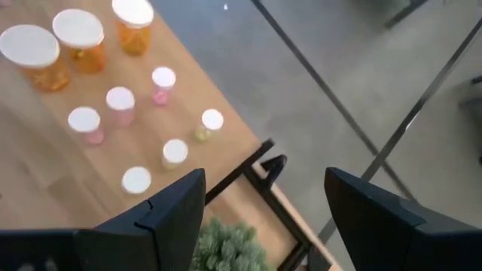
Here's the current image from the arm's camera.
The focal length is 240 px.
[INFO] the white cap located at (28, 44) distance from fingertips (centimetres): 28.0
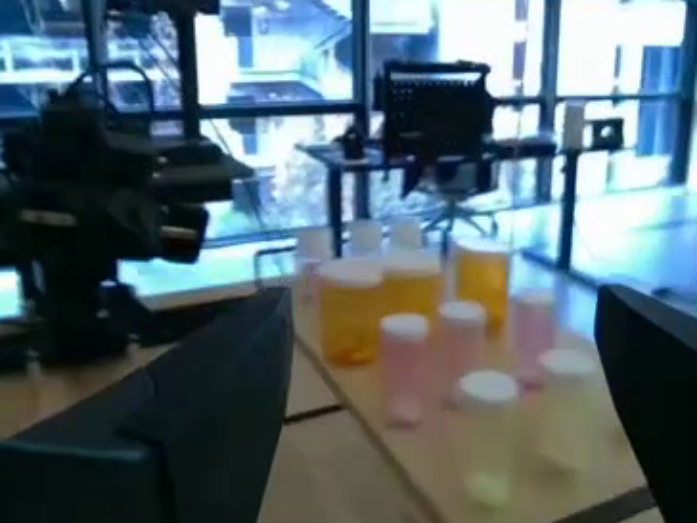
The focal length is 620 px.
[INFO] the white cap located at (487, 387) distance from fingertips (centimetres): 18.8
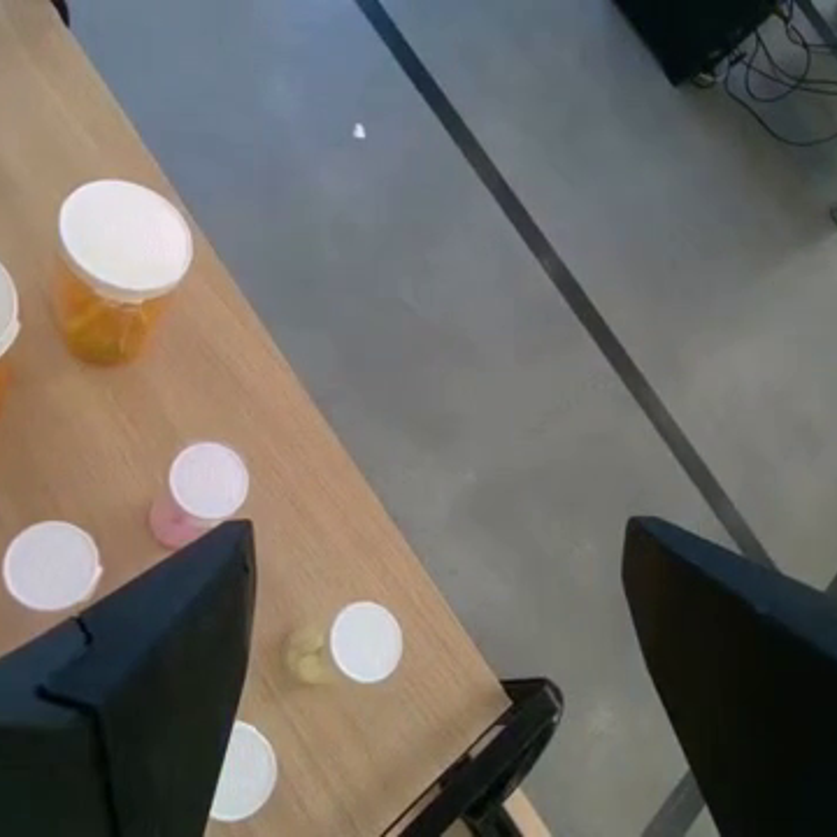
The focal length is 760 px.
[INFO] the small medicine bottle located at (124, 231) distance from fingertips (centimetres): 20.2
